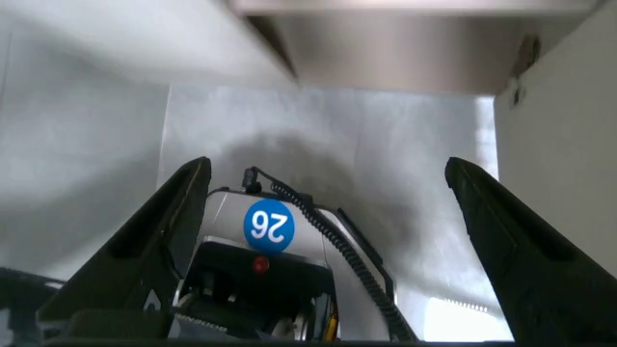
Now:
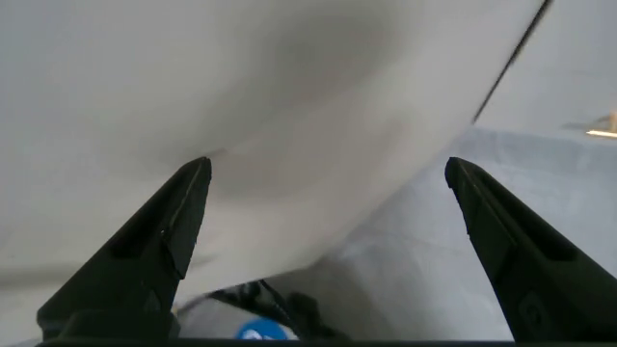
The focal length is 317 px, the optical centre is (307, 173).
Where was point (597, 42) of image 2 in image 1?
out of view
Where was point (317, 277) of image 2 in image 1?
hidden
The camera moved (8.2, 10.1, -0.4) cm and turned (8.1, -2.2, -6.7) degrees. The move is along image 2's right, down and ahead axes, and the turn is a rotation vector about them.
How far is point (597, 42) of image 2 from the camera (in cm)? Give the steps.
Same point in image 1: out of view, so can't triangulate
Estimated depth ≈ 28.8 cm
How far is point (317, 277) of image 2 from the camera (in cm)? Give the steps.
Same point in image 1: hidden, so can't triangulate
Estimated depth ≈ 73.5 cm
